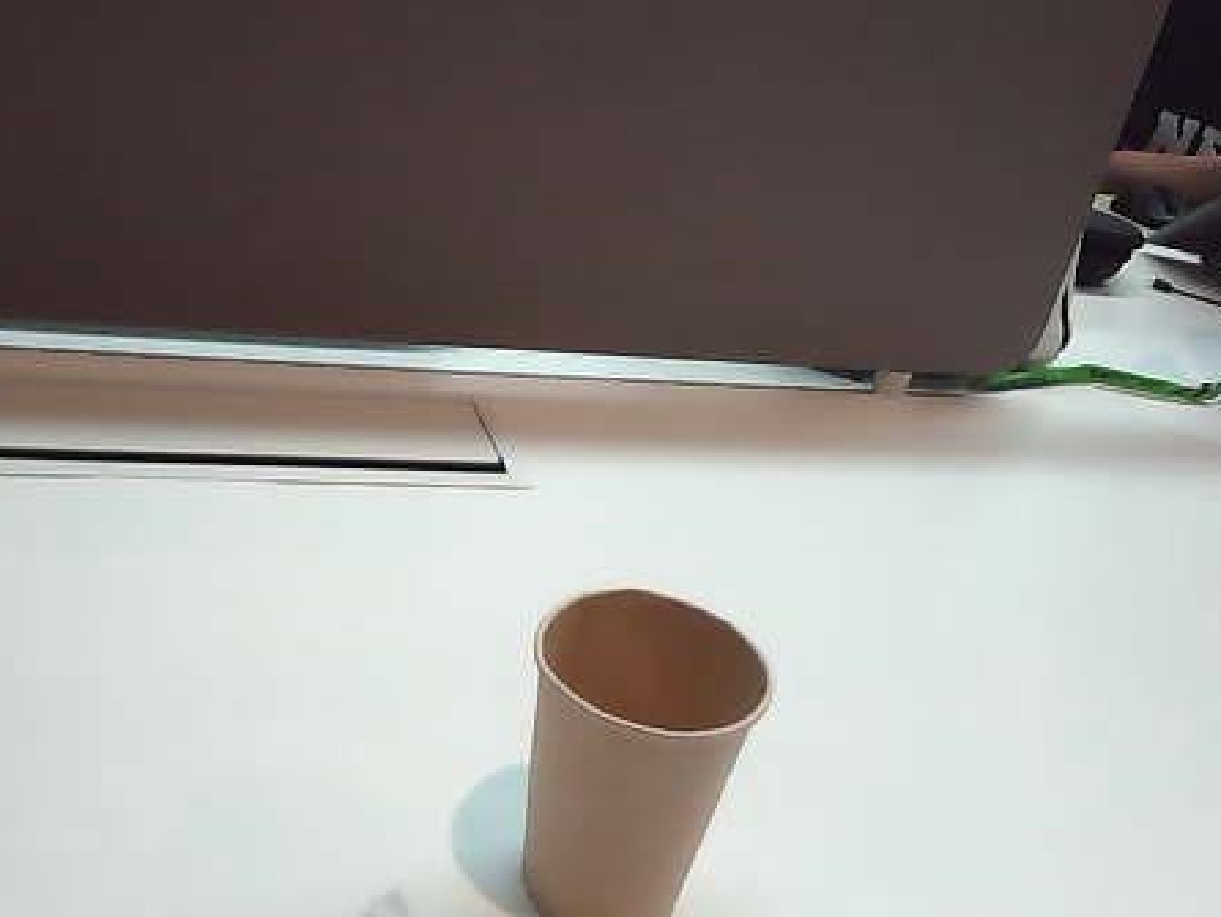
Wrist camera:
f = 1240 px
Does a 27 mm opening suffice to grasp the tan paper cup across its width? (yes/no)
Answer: No
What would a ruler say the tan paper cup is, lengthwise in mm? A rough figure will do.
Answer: Around 109 mm, longest side.
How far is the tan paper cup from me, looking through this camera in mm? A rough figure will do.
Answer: That's 418 mm.
